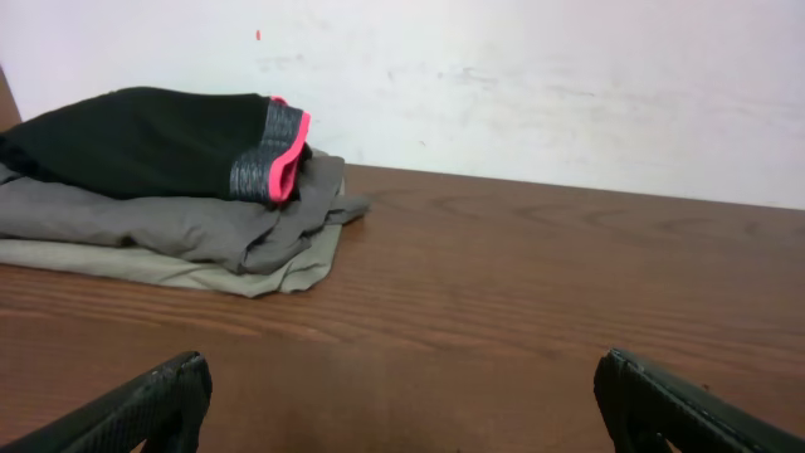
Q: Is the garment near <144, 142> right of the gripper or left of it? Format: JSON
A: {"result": "left"}
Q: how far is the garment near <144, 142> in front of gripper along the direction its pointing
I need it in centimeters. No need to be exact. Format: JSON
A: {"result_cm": 31}
